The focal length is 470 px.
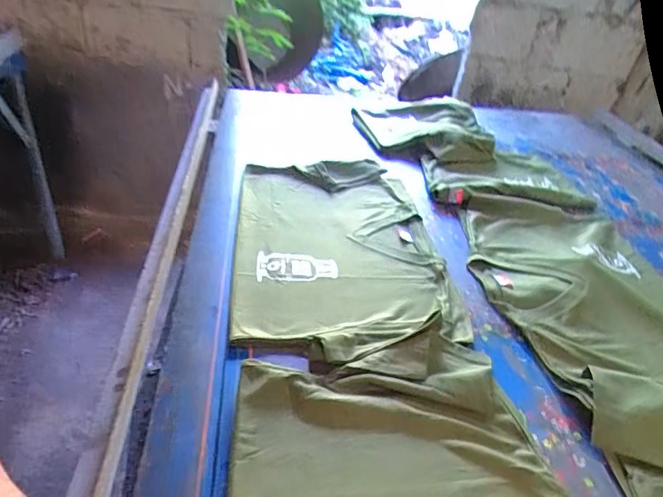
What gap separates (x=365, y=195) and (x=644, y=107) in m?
1.604

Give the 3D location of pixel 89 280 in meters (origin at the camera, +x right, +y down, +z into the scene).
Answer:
(-1.017, 0.135, 1.967)

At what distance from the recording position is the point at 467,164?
3.511 feet

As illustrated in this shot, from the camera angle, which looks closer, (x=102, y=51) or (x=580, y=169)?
(x=580, y=169)

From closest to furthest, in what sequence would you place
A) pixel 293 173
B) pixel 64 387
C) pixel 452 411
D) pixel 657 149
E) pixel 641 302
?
1. pixel 452 411
2. pixel 641 302
3. pixel 293 173
4. pixel 657 149
5. pixel 64 387

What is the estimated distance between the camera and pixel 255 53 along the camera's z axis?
1.773 m

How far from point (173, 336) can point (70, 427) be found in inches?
45.10

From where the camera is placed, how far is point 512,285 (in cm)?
75.9

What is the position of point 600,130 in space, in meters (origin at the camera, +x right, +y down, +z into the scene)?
(0.818, -0.357, 1.424)

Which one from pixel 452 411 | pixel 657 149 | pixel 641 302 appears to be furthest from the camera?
pixel 657 149

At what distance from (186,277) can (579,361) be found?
0.572m

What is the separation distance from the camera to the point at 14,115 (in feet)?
5.275

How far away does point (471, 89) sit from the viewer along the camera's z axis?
1.868 metres

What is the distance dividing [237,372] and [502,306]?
41.6 centimetres

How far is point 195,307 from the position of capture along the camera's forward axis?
0.662 metres

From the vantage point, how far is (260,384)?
0.545 meters

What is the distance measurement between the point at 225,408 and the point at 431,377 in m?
0.248

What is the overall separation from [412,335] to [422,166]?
0.558 meters

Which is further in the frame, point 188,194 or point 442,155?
point 442,155

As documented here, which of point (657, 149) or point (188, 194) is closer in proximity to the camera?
point (188, 194)

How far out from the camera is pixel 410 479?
0.497m

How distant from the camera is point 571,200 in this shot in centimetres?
102.0

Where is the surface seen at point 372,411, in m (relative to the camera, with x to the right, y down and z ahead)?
(0.048, 0.191, 0.549)
